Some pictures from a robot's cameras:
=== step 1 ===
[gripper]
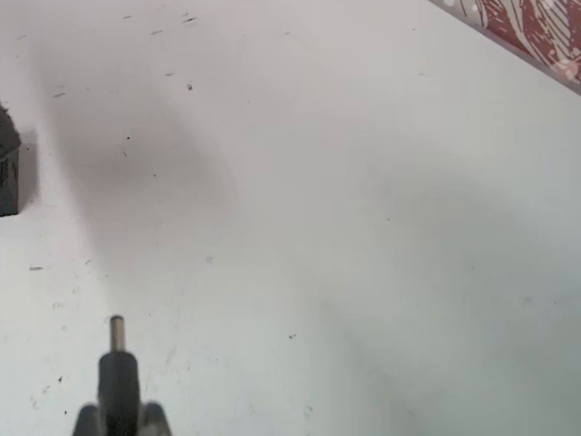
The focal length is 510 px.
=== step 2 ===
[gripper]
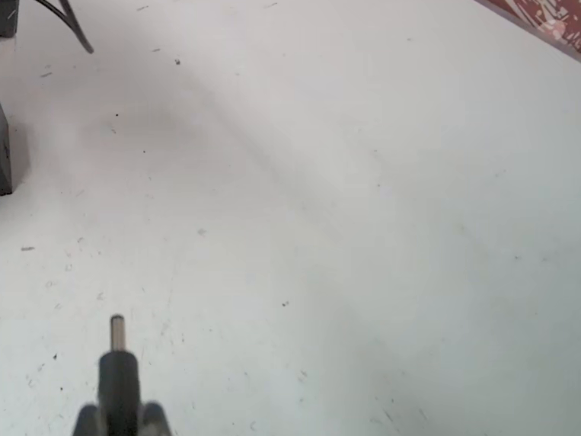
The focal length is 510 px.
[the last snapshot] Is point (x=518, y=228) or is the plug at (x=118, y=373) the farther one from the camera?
Point (x=518, y=228).
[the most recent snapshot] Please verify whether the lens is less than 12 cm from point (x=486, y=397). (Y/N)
N.
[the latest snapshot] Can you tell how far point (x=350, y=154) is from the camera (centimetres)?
36.8 cm.
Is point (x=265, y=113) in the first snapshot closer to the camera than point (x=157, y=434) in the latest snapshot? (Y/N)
N.
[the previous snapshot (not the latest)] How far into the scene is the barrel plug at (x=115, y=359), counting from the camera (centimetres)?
10.1 cm.
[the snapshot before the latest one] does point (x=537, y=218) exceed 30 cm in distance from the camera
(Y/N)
Y.
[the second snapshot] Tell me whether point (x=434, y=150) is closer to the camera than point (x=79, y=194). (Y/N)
N.
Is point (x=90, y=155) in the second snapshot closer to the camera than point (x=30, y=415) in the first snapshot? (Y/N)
N.
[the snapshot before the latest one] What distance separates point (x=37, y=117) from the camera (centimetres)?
36.4 cm.
